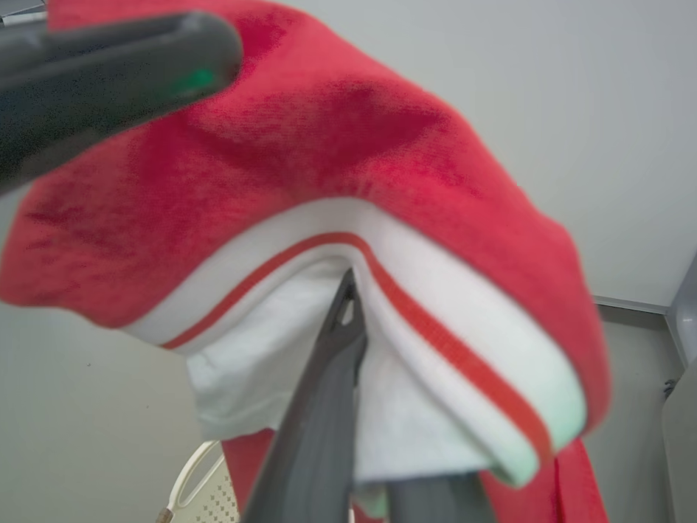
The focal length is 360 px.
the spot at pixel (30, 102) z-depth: 7.4cm
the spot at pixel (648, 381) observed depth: 59.2cm
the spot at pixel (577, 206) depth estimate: 58.7cm
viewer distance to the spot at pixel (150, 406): 69.7cm
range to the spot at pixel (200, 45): 8.0cm
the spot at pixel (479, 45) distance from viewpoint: 51.9cm
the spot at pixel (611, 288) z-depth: 64.7cm
